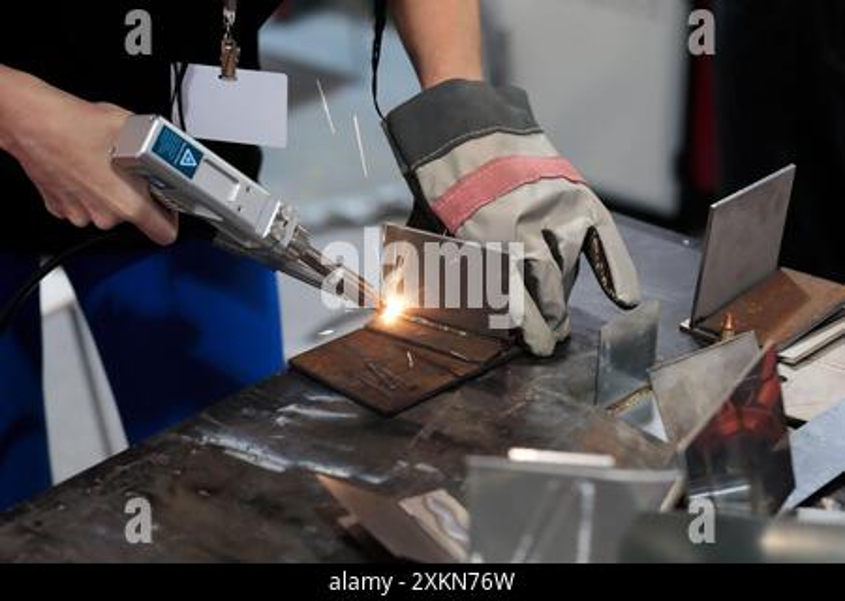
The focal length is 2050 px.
How far would I have to move to get from the sheet metal piece @ 556,509 to the welding glove @ 509,198 in a straight line? 1.3 feet
What is the true length of the hanging white tag, not its size in pixels? 0.3 feet
From end to end, how long is the sheet metal piece @ 556,509? 0.4 feet
length the rusty metal plate @ 395,367 please 0.5 feet
how far between the rusty metal plate @ 395,367 and the hanging white tag @ 233,106 0.8 feet
Which sits in front relative to the camera, the welding glove @ 509,198 or the sheet metal piece @ 556,509? the sheet metal piece
